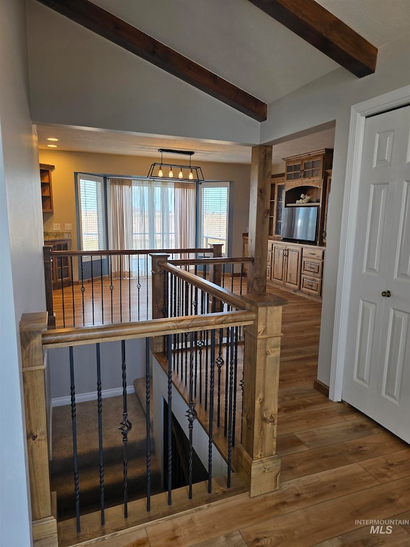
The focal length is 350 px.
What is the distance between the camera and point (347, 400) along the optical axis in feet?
8.68

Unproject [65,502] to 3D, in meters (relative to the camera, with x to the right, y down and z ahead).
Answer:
(-1.42, 2.32, 3.57)

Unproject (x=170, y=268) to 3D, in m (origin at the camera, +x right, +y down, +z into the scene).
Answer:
(-0.30, -0.04, 3.06)

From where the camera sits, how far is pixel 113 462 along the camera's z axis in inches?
159

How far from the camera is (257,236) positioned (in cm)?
407

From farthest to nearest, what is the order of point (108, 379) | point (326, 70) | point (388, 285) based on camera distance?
1. point (108, 379)
2. point (326, 70)
3. point (388, 285)

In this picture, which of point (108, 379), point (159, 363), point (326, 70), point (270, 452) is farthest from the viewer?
point (108, 379)

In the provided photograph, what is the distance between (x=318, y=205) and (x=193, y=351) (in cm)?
364

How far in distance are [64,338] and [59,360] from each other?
3.28m

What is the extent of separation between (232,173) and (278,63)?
5030mm

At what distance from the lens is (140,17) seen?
9.14ft

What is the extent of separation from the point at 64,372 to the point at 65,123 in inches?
115

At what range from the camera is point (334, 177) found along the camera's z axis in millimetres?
2676

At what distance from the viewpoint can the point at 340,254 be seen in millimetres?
2602

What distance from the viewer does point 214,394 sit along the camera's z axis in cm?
284

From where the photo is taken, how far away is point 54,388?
4.45 meters

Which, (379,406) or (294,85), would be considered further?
(294,85)

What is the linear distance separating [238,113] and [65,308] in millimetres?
3652

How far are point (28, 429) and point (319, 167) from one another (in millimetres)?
5727

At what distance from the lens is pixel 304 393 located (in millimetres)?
2830

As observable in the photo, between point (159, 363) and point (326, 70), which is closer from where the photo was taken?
point (326, 70)

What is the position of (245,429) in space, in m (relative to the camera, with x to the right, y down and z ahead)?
(0.21, 0.84, 1.88)
